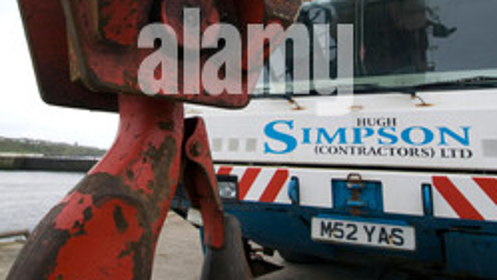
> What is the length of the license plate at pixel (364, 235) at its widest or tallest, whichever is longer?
Around 20.1 in long.
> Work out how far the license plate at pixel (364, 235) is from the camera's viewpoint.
About 111.2 in from the camera.
